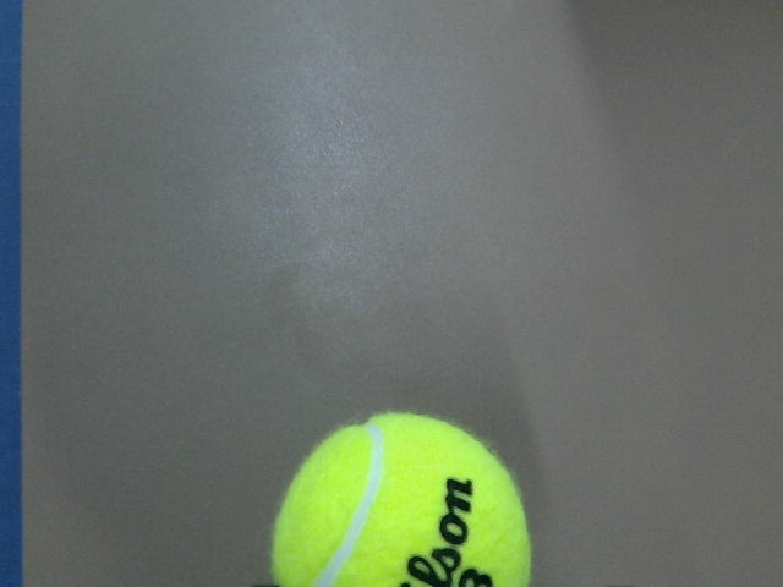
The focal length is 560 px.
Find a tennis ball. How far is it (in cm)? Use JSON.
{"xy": [400, 502], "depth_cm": 13.0}
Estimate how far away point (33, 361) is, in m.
0.191
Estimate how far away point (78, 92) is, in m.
0.220
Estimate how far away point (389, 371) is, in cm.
20.4
